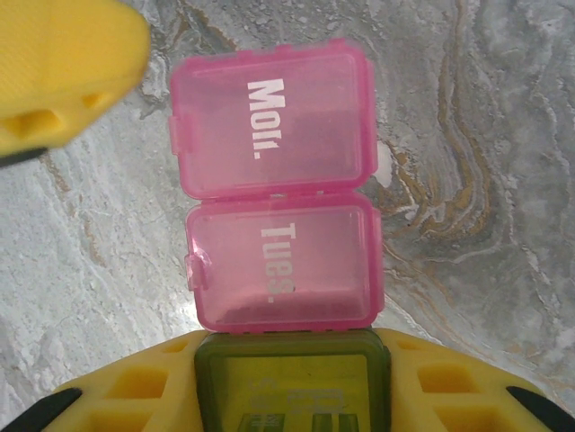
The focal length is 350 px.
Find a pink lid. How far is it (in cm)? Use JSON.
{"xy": [266, 123], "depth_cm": 6.9}
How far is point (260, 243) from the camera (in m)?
0.072
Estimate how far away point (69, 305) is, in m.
0.212
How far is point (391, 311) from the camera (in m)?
0.158
